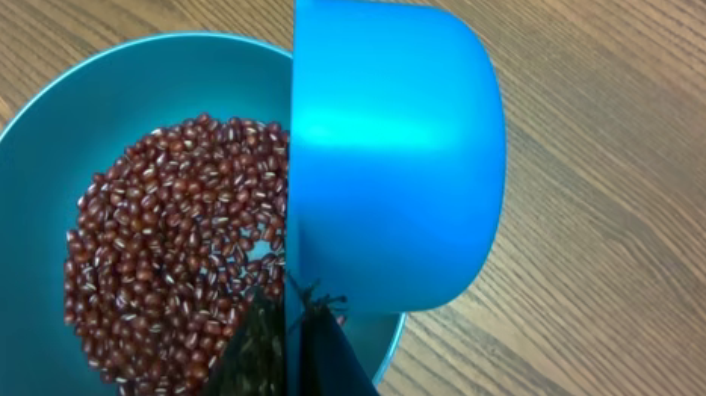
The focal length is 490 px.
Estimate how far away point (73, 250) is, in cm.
22.7
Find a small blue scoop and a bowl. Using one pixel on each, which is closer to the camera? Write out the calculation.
Small blue scoop: pixel (398, 162), depth ≈ 9.7 cm
Bowl: pixel (179, 74), depth ≈ 22.1 cm
Depths: 9.7 < 22.1
Answer: small blue scoop
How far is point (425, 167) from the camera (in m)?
0.10
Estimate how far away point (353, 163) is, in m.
0.10
